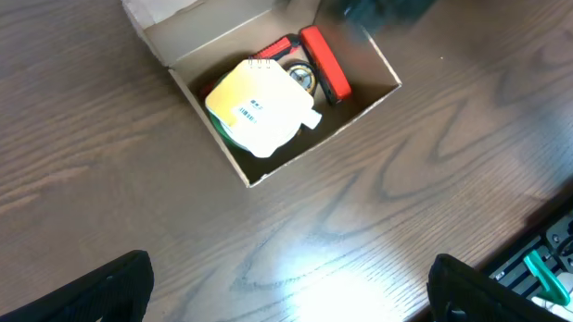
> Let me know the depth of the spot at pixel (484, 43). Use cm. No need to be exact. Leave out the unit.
44
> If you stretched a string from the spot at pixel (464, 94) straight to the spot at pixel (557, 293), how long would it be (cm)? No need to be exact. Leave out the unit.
29
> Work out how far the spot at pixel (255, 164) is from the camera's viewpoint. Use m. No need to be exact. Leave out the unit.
0.37
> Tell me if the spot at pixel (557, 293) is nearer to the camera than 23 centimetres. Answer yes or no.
no
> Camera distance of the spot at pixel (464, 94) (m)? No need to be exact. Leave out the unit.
0.43
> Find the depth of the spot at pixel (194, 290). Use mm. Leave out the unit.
357
